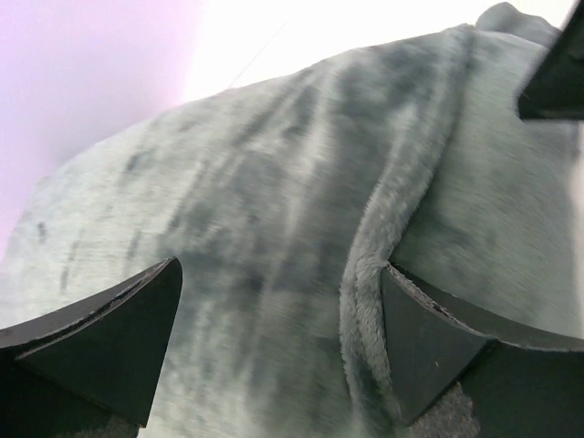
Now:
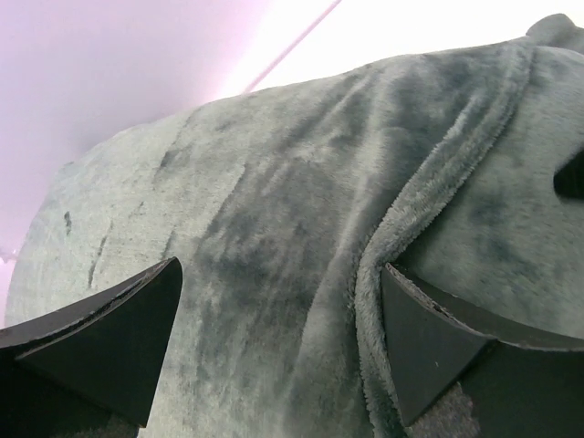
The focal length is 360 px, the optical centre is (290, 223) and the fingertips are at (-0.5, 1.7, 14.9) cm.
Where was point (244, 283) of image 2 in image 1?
[203, 273]
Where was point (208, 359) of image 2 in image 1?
[173, 348]
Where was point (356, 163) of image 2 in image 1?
[304, 152]
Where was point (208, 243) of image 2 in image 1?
[170, 238]
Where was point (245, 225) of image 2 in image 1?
[203, 218]
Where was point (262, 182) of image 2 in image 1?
[218, 176]
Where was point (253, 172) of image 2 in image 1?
[210, 168]
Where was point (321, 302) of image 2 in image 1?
[276, 285]
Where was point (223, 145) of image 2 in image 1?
[184, 145]
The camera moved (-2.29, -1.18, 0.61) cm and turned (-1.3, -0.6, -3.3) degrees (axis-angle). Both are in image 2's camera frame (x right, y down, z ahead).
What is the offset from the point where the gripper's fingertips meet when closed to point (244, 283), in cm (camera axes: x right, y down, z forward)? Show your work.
In image 1: (203, 273)
Lens distortion: small
Corrected for the turn = (203, 273) rotated by (1.3, 0.6, 3.3) degrees = (205, 260)
Shift in x = 205 - 244 = -39 px
Pixels from centre = 205 - 290 = -85 px
Depth = (focal length * move right - pixels from centre * move ahead) / shift = (360 * (-2.29) - (-85) * 0.61) / (-39) = (-824.4 - (-51.85)) / (-39) = -772.55 / (-39) = 19.8 cm
Right of the camera = (x - centre x) * depth / focal length = (244 - 290) * 19.8 / 360 = -2.5 cm
Down from the camera = (y - centre y) * depth / focal length = (283 - 223) * 19.8 / 360 = 3.3 cm
From the fingertips = (right, down, depth) - fingertips = (-2.5, 3.3, 19.8) - (-0.5, 1.7, 14.9) = (-2.0, 1.6, 4.9) cm
Between the fingers? no
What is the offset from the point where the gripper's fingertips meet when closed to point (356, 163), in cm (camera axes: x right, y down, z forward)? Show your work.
In image 1: (304, 152)
Lens distortion: small
Corrected for the turn = (304, 152) rotated by (1.3, 0.6, 3.3) degrees = (312, 144)
Shift in x = 312 - 356 = -44 px
Pixels from centre = 312 - 290 = 22 px
Depth = (focal length * move right - pixels from centre * move ahead) / shift = (360 * (-2.29) - 22 * 0.61) / (-44) = (-824.4 - 13.42) / (-44) = -837.82 / (-44) = 19.0 cm
Right of the camera = (x - centre x) * depth / focal length = (356 - 290) * 19.0 / 360 = 3.5 cm
Down from the camera = (y - centre y) * depth / focal length = (163 - 223) * 19.0 / 360 = -3.2 cm
From the fingertips = (right, down, depth) - fingertips = (3.5, -3.2, 19.0) - (-0.5, 1.7, 14.9) = (4.0, -4.9, 4.1) cm
Between the fingers? no
